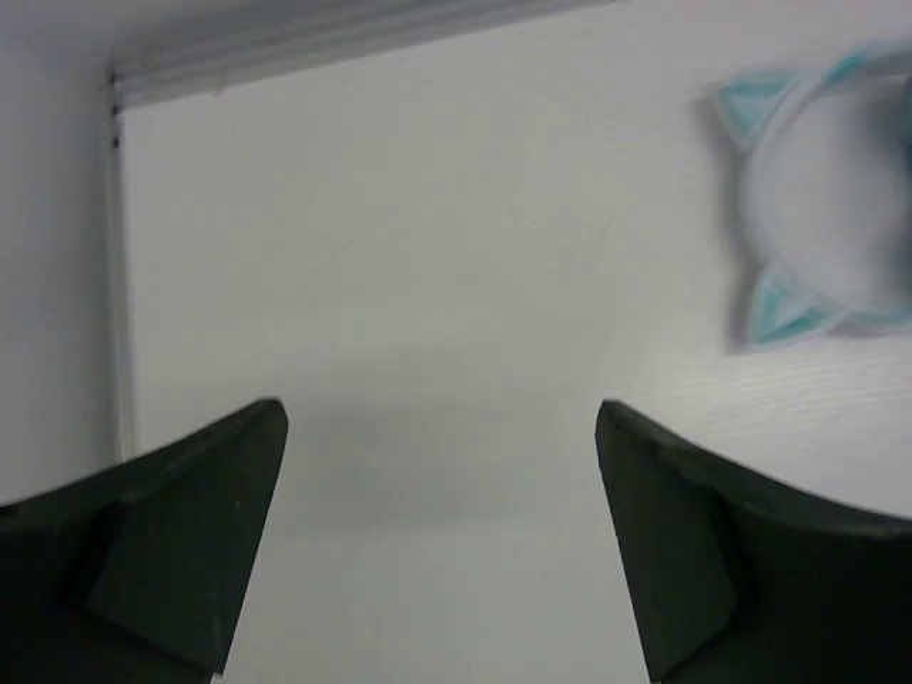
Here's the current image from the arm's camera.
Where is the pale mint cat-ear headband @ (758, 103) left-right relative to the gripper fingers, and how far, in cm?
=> Estimate: 20.4 cm right.
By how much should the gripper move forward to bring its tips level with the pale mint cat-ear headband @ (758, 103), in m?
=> Looks like 0.275 m.
